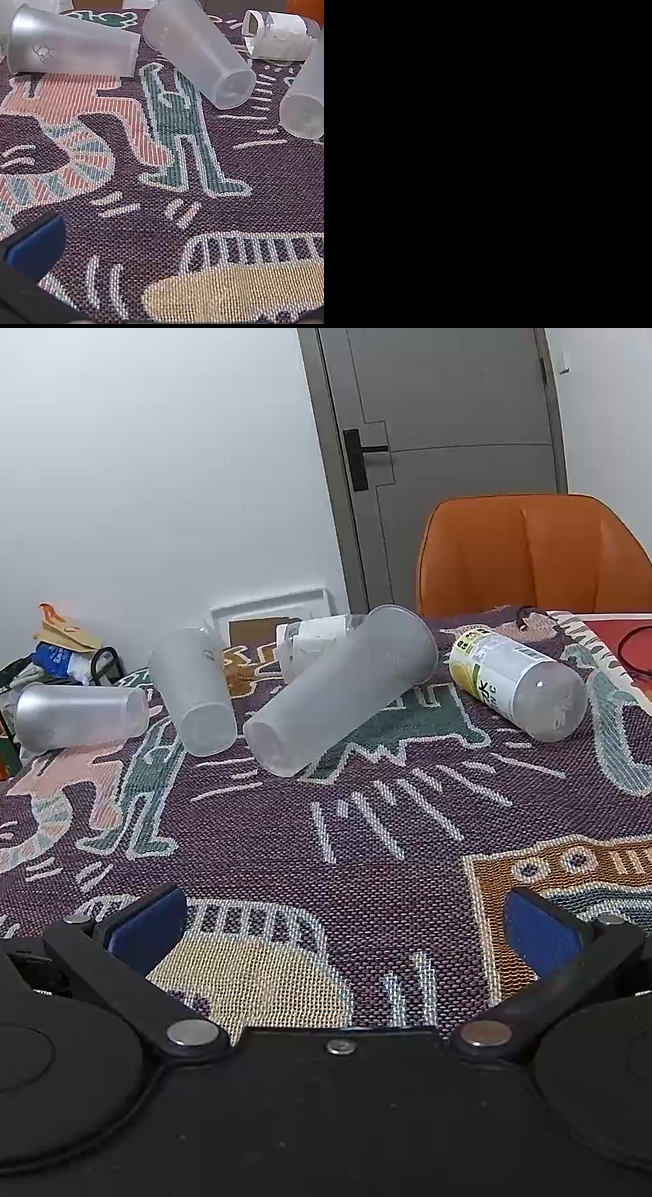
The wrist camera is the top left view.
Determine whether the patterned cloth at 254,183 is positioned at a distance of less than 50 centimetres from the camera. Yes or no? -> yes
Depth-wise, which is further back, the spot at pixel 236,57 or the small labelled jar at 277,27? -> small labelled jar at 277,27
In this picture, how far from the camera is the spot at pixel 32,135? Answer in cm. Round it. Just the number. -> 36
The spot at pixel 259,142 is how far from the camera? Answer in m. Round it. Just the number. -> 0.38
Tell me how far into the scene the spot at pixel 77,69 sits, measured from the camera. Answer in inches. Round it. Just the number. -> 17
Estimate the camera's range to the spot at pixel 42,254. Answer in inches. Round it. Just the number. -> 5
